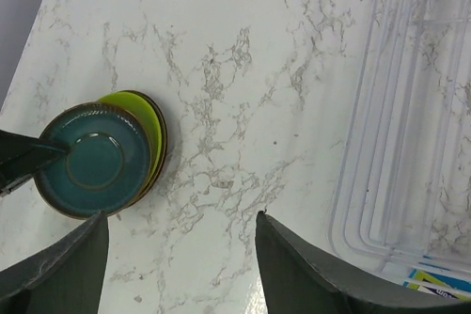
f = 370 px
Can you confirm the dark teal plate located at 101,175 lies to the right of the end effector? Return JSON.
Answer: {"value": false}
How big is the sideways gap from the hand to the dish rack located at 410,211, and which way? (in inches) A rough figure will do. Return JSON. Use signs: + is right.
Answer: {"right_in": 8}
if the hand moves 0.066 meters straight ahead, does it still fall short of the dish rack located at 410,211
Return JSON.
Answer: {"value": true}
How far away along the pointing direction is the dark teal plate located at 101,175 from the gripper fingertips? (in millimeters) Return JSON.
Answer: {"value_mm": 195}
